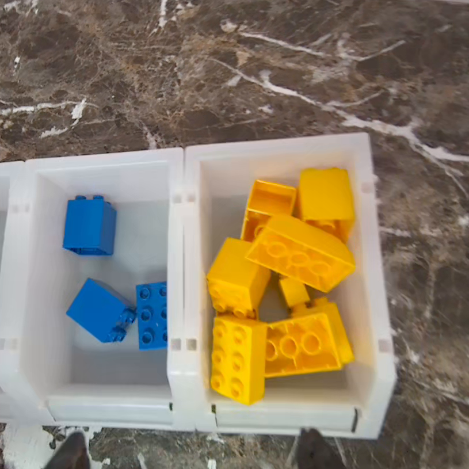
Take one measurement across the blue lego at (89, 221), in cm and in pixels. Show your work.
Physical span ≈ 4.5 cm
Opposite edges: (87, 255), (92, 197)
Apparent span = √((92 - 87)² + (255 - 197)²) = 58 px
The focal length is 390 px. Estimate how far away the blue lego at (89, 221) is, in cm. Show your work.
Depth = focal length · physical span / apparent span = 390 · 4.5 / 58 = 30.3 cm
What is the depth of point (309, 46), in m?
0.358
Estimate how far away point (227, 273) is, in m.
0.265
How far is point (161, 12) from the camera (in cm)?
39.5
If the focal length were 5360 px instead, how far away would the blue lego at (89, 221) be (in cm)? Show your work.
Depth = focal length · physical span / apparent span = 5360 · 4.5 / 58 = 415.9 cm
